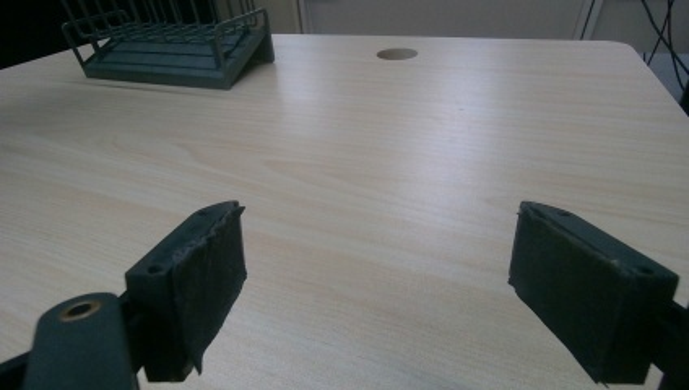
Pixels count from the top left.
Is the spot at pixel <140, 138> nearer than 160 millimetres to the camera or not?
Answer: no
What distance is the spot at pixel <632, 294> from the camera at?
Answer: 62 millimetres
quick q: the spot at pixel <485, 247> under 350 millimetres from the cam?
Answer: yes
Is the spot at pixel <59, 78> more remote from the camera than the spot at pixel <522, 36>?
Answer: no
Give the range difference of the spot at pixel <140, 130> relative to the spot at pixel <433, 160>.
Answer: 65 millimetres
